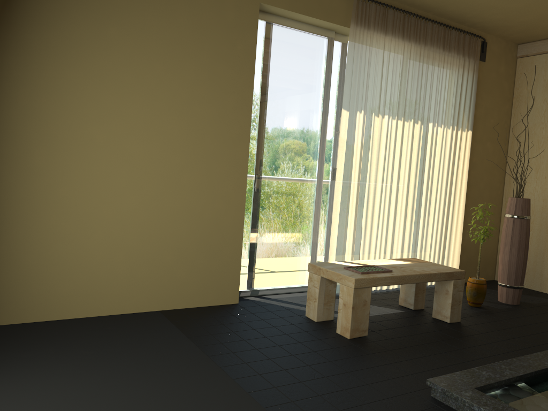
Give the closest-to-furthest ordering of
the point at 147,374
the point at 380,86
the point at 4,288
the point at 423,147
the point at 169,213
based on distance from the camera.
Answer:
the point at 147,374, the point at 4,288, the point at 169,213, the point at 380,86, the point at 423,147

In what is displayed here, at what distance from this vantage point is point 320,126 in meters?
4.18

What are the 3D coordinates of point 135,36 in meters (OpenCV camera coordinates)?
(-0.91, -1.07, 3.14)

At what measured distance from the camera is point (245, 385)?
232cm

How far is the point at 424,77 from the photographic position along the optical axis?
452cm

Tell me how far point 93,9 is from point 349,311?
252 cm

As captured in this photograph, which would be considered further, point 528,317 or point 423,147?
point 423,147

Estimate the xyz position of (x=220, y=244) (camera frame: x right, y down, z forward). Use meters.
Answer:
(-0.41, 0.35, 3.59)

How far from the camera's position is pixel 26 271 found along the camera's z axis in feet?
9.58

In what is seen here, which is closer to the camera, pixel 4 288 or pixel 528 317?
pixel 4 288

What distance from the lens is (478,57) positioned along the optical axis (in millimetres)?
4893

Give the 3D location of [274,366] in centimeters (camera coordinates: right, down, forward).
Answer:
(0, 91, 257)

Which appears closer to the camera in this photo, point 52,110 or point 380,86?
point 52,110

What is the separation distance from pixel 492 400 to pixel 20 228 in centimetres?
274

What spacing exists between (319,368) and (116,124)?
1982 millimetres

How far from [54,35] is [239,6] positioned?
131 cm

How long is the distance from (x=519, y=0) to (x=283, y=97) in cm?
219

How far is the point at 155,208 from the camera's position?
3.31m

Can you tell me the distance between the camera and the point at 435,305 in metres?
3.70

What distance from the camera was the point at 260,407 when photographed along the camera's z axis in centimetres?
211

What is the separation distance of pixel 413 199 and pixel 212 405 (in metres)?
3.10

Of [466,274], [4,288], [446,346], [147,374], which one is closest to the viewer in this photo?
[147,374]

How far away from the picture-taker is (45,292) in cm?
299
